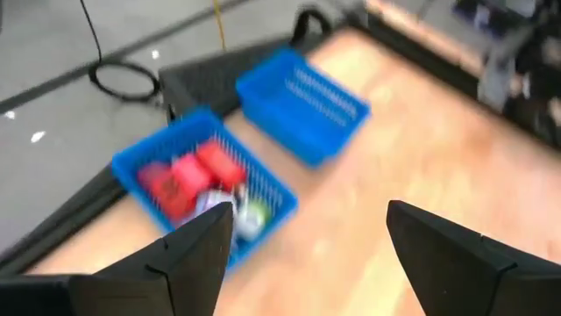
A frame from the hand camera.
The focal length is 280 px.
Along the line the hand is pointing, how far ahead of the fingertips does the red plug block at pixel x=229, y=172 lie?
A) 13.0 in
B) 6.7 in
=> B) 6.7 in
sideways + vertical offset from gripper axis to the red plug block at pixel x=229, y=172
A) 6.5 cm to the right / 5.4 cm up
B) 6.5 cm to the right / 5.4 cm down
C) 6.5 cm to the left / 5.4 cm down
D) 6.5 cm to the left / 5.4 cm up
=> C) 6.5 cm to the left / 5.4 cm down
